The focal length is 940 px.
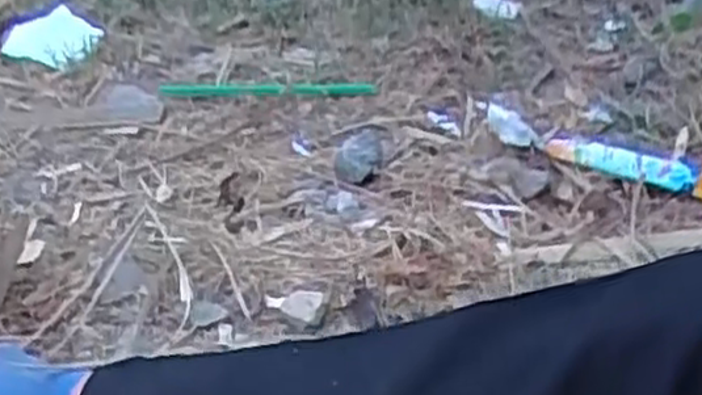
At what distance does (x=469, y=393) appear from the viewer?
441 millimetres

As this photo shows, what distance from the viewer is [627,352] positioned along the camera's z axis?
16.43 inches

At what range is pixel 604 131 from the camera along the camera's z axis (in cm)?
83.7

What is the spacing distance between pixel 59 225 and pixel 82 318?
128 millimetres

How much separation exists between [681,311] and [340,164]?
0.413 metres

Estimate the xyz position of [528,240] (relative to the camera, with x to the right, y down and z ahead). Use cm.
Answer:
(13.6, 3.3, 72.7)

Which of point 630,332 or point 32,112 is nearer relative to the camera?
point 630,332

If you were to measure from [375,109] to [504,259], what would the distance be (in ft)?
0.754

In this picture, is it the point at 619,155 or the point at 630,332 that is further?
the point at 619,155

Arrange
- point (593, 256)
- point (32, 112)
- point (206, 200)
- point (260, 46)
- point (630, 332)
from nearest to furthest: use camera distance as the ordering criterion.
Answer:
1. point (630, 332)
2. point (593, 256)
3. point (206, 200)
4. point (32, 112)
5. point (260, 46)

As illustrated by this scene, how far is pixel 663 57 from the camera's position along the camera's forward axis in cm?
93.0

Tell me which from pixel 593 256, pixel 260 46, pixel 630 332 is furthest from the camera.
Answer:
pixel 260 46

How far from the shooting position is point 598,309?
17.38 inches

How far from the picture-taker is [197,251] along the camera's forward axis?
2.308 feet

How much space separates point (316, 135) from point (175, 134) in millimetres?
131

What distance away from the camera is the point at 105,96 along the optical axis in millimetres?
934

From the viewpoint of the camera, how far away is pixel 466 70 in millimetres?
933

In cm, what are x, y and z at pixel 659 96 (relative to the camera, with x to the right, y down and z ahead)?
(28.5, -9.3, 88.5)

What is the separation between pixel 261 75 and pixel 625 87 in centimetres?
35.2

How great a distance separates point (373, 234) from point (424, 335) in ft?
0.845

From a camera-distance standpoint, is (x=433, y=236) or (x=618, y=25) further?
(x=618, y=25)

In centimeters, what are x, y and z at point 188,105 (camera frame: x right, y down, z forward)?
(-15.7, -8.8, 90.0)

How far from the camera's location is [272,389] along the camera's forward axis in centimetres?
47.1
